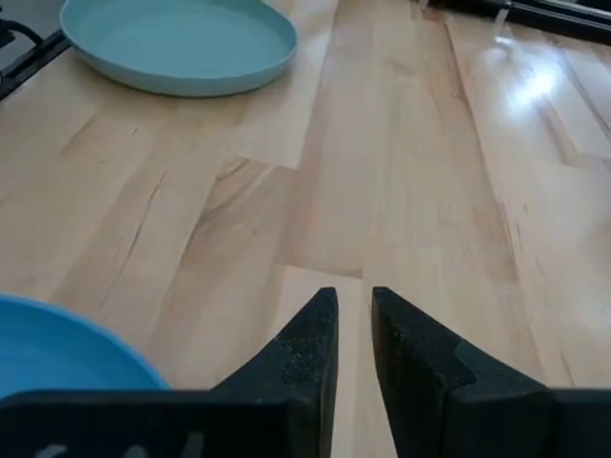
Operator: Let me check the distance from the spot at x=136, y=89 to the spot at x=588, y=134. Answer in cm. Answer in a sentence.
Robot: The straight-line distance between the spot at x=136, y=89 and the spot at x=588, y=134 is 39.1 cm.
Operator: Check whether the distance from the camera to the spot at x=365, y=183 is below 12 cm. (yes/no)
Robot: no
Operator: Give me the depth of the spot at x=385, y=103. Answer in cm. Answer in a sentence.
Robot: The distance from the camera to the spot at x=385, y=103 comes out to 34.5 cm.
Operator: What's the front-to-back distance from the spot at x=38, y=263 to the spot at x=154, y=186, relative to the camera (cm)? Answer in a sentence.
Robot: Relative to the camera, the spot at x=154, y=186 is deeper than the spot at x=38, y=263 by 4.5 cm.
